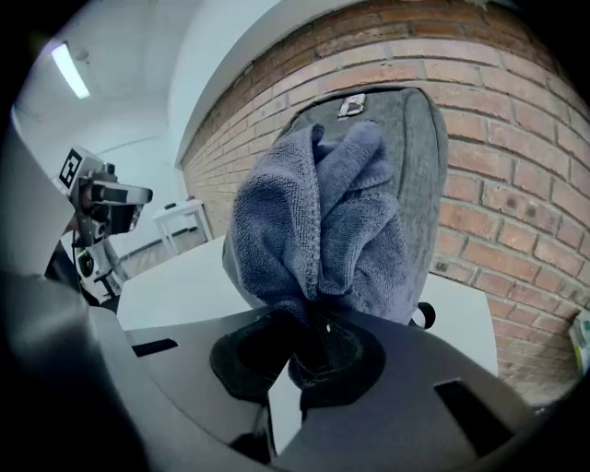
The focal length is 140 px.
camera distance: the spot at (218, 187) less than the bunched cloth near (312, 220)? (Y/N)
N.
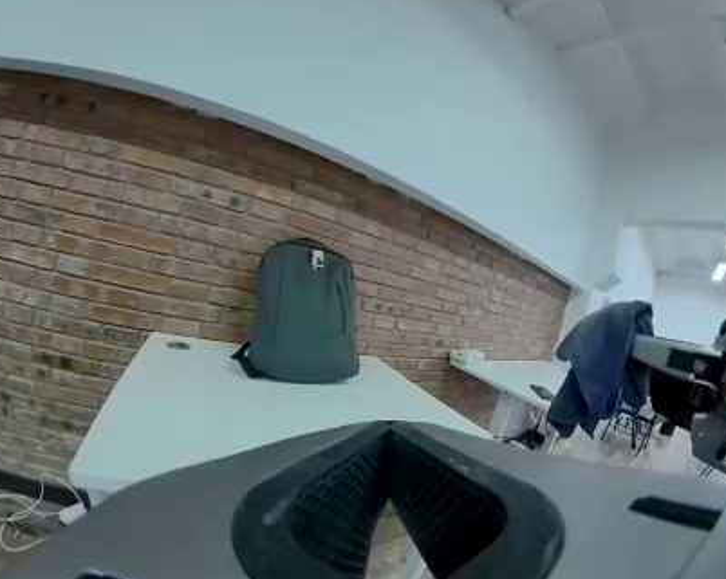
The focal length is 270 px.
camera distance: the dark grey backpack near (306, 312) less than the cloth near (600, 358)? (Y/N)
N.
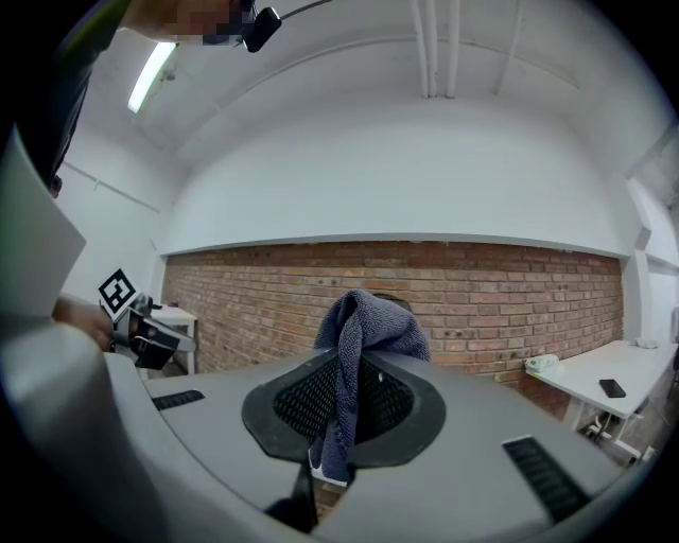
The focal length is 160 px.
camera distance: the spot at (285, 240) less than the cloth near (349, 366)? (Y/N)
N.
